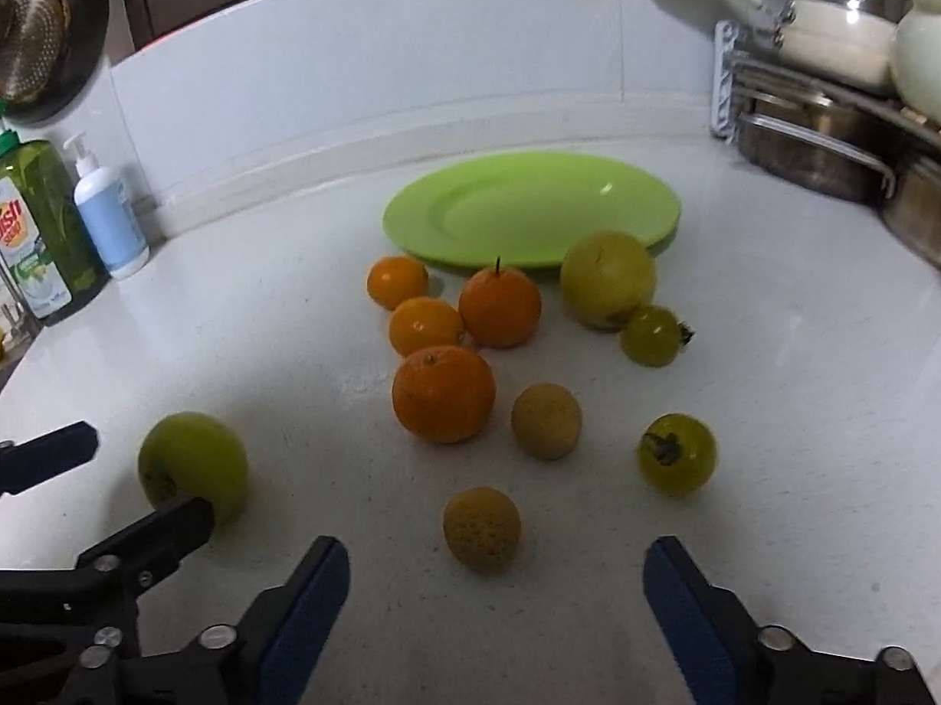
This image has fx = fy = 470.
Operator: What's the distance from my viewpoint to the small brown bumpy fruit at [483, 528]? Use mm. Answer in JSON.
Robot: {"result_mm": 145}
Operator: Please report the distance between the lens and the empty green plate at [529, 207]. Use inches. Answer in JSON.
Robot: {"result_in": 13.5}
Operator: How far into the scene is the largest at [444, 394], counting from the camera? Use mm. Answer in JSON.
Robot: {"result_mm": 177}
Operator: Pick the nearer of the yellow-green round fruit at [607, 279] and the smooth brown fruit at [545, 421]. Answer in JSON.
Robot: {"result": "smooth brown fruit"}
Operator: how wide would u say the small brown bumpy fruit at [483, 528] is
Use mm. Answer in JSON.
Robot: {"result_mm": 26}
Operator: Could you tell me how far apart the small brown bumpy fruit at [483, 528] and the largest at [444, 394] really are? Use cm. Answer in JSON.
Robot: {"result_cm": 5.6}
